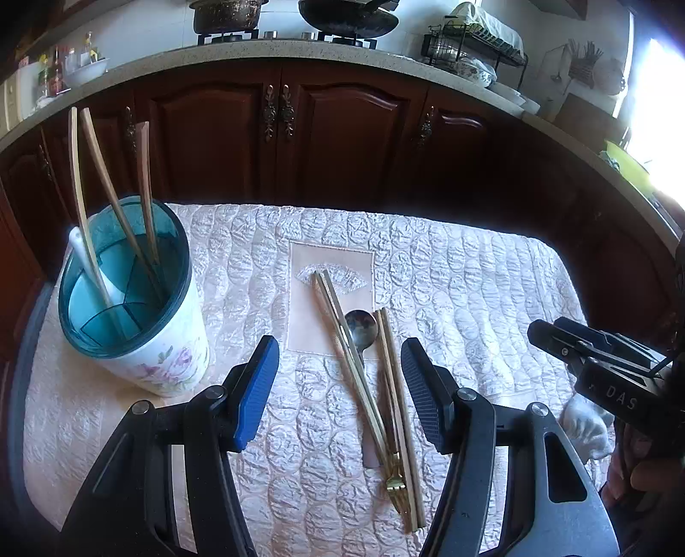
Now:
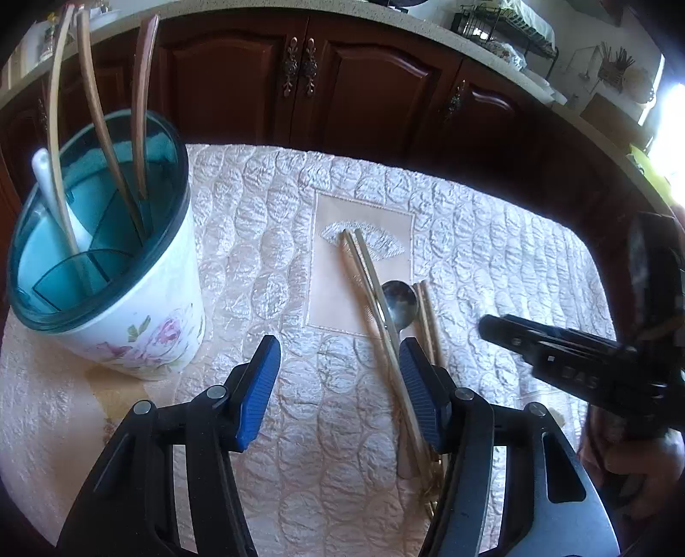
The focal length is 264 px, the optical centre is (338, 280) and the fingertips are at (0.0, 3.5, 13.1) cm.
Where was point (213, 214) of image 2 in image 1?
[210, 265]
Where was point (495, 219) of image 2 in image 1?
[452, 245]
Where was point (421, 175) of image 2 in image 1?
[381, 215]
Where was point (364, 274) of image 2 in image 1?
[331, 306]
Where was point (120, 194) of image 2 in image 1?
[138, 259]
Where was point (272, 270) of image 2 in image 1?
[259, 308]
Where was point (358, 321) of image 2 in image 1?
[327, 344]
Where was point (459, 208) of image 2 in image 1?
[415, 240]
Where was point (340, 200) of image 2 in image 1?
[310, 247]
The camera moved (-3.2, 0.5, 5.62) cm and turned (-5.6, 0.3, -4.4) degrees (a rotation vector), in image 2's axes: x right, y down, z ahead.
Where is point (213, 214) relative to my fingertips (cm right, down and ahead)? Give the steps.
Match in image 1: (210, 265)
Lens distortion: too large to triangulate
Depth by eye ≈ 22.2 cm
Right of the camera ≈ -11.7 cm
Down from the camera ≈ -6.2 cm
From the fingertips = (right, down, depth) − fingertips = (-11.7, -6.2, 22.2) − (0.0, 3.5, 13.1) = (-11.7, -9.7, 9.1) cm
Between the fingers? no
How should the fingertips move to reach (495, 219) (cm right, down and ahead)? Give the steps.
Match in image 1: (452, 245)
Lens distortion: too large to triangulate
Depth by eye ≈ 27.0 cm
Right of the camera ≈ 18.7 cm
Down from the camera ≈ -7.3 cm
From the fingertips = (right, down, depth) − fingertips = (18.7, -7.3, 27.0) − (0.0, 3.5, 13.1) = (18.7, -10.8, 13.9) cm
Between the fingers? no
